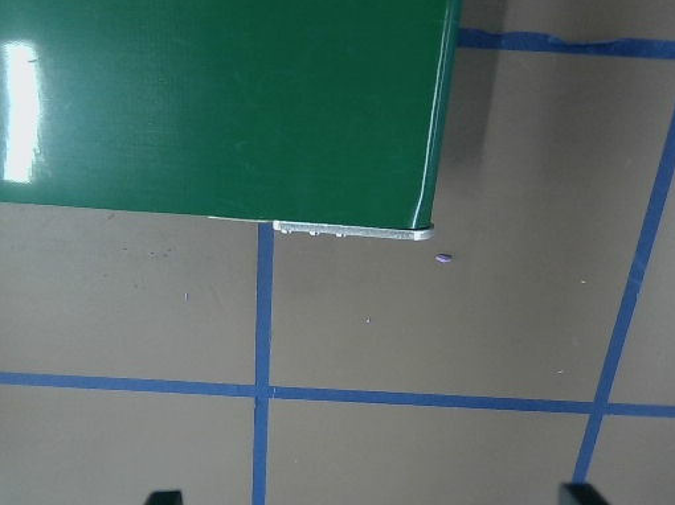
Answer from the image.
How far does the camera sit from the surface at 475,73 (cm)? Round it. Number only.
35

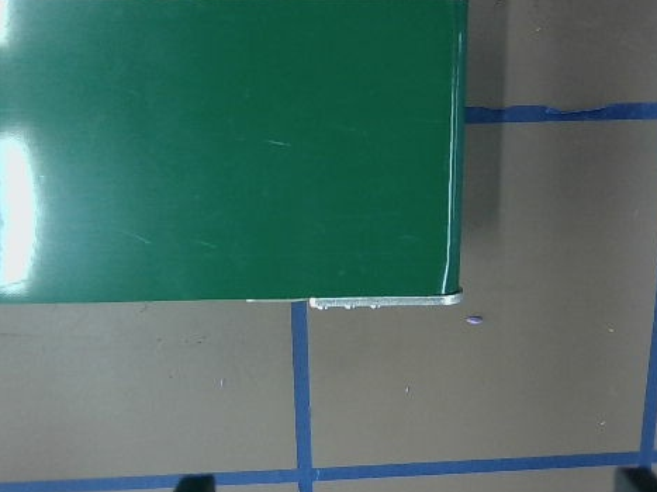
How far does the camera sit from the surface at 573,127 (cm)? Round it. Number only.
39

